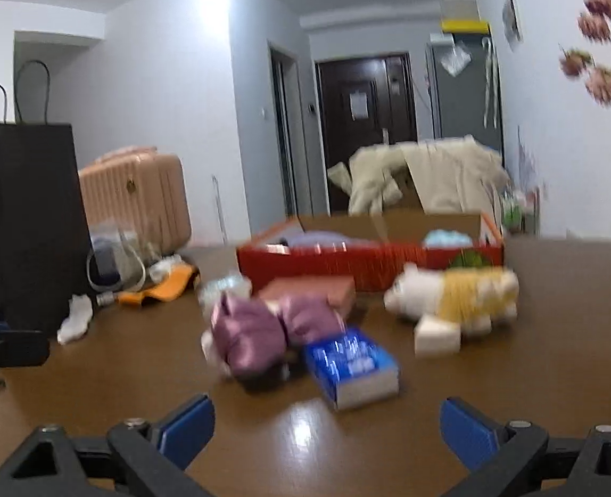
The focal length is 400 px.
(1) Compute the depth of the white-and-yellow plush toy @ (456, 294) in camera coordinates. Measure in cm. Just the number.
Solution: 33.5
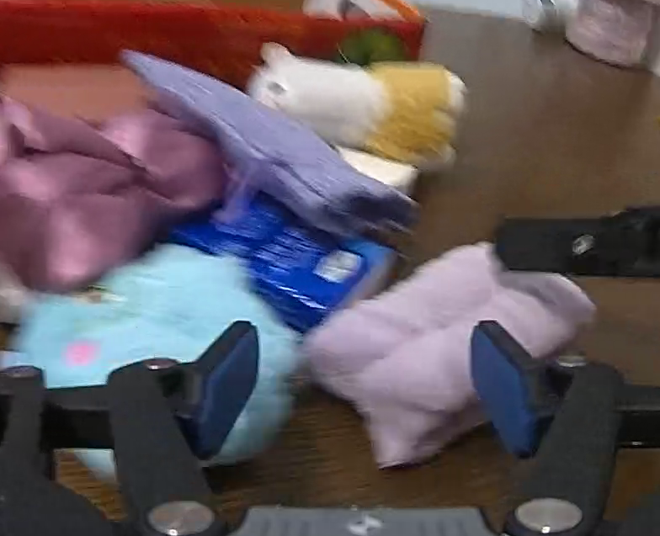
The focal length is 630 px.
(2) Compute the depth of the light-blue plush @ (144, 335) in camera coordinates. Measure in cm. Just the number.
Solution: 17.4
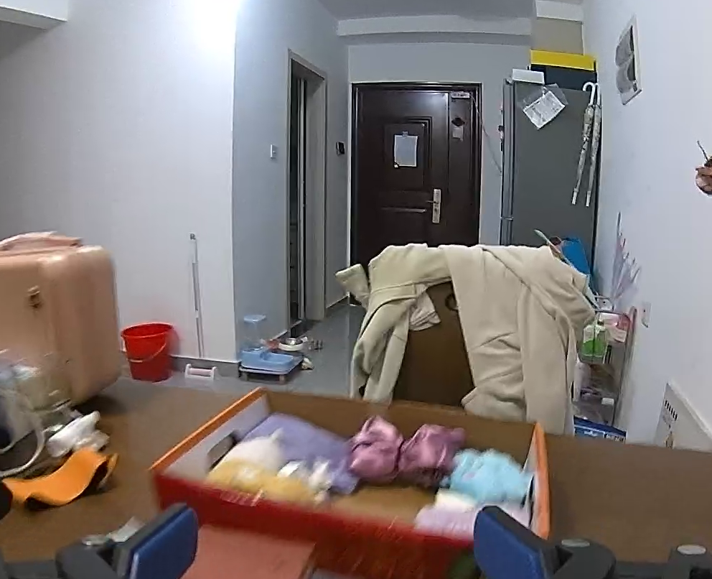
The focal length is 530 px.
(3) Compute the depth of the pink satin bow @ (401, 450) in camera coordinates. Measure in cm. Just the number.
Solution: 52.7
